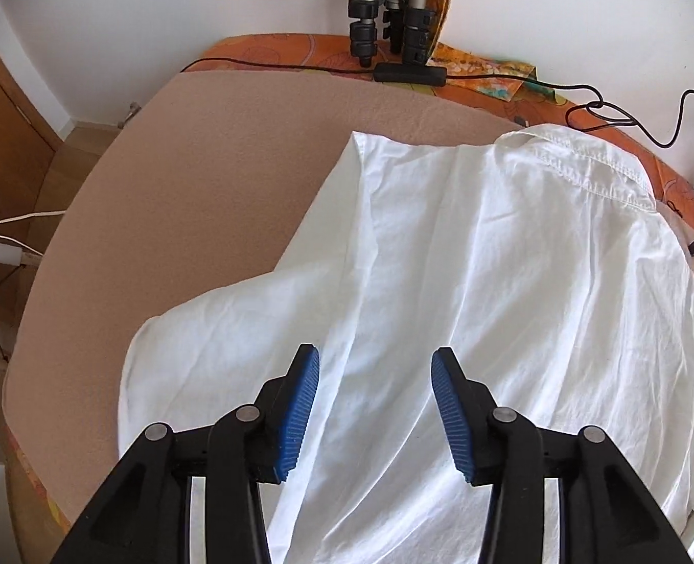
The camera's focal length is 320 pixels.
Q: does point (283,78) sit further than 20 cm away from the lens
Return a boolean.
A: true
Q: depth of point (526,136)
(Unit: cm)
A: 19.2 cm
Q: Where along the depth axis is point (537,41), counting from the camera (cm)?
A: 19.3 cm
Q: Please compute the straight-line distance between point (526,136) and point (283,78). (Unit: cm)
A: 23.1 cm
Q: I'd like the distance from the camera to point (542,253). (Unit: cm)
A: 16.4 cm
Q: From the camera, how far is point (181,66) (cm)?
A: 42.7 cm
